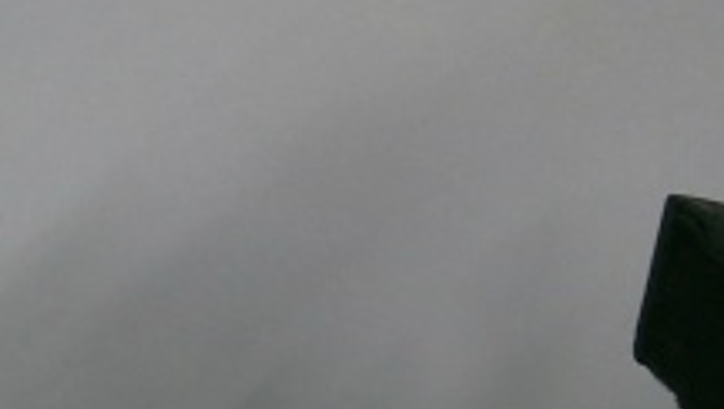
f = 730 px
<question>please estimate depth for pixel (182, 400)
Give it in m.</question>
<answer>About 0.140 metres</answer>
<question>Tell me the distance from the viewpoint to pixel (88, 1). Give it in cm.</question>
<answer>About 18.2 centimetres</answer>
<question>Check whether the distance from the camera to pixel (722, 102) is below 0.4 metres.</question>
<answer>Yes</answer>
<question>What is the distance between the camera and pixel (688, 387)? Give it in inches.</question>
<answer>About 3.7 inches</answer>
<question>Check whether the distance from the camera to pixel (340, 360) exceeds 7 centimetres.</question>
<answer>Yes</answer>
